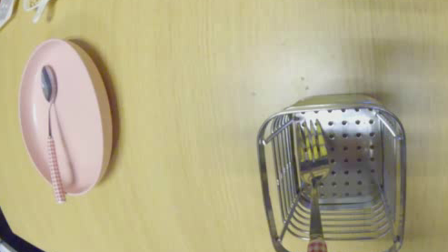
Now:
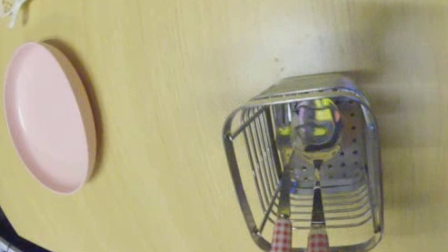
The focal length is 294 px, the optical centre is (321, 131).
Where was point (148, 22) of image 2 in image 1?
[178, 32]
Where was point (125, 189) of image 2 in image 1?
[135, 195]
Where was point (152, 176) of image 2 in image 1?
[164, 184]
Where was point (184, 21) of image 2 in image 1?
[214, 34]
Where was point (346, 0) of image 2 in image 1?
[371, 26]
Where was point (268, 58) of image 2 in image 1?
[293, 76]
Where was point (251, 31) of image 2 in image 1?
[279, 49]
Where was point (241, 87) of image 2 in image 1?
[265, 103]
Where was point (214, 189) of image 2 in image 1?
[226, 202]
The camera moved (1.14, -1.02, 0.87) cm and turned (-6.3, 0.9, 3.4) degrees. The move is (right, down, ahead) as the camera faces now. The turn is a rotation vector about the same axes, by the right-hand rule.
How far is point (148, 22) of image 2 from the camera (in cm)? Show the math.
Same point in image 1: (178, 32)
Lens distortion: too large to triangulate
Estimated depth ≈ 21.8 cm
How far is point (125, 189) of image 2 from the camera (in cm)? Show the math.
Same point in image 1: (135, 195)
Lens distortion: too large to triangulate
Estimated depth ≈ 28.2 cm
